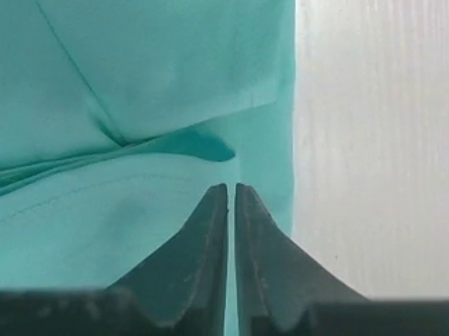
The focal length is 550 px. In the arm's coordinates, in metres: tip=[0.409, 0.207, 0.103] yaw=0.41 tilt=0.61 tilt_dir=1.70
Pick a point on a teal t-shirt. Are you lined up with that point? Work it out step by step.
Teal t-shirt: pixel (66, 2)
Going straight down, the gripper lands at: (200, 134)
Offset right in the image ≈ -0.045 m
Offset up in the image ≈ 0.050 m
Image right, in the arm's axes = (cos(yaw), sin(yaw)) = (cos(0.41), sin(0.41)) = (0.917, 0.399)
Image up, in the arm's axes = (-sin(yaw), cos(yaw)) = (-0.399, 0.917)
Move = offset right × image right + offset up × image up = -0.045 × (0.917, 0.399) + 0.050 × (-0.399, 0.917) = (-0.061, 0.028) m
New position = tip + move = (0.409, 0.207) + (-0.061, 0.028) = (0.348, 0.235) m
Length of the move = √((-0.061)² + 0.028²) = 0.067 m
Lined up (within 0.02 m)? 0.067 ≥ 0.02, so no
